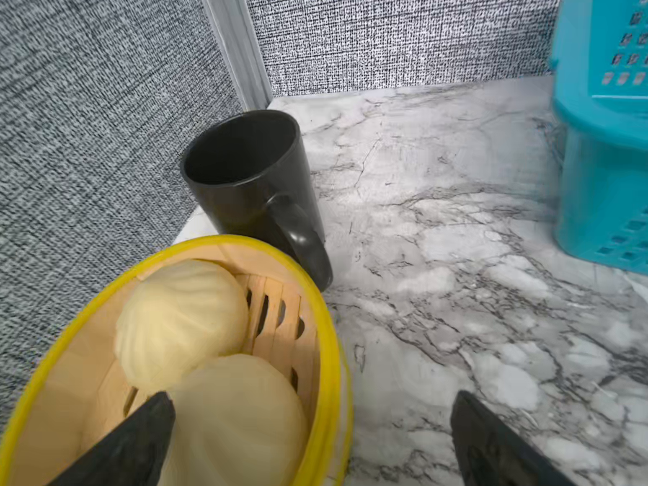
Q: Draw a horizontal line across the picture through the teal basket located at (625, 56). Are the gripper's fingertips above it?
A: No.
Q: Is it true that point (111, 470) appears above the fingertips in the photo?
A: No.
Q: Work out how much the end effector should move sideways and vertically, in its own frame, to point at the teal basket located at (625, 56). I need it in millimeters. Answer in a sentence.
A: To line the gripper up with the teal basket located at (625, 56) in its own frame, it should move 282 millimeters right and 116 millimeters up.
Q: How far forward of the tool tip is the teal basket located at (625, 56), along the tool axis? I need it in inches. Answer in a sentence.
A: To be level with the teal basket located at (625, 56), the gripper must still advance 9 inches.
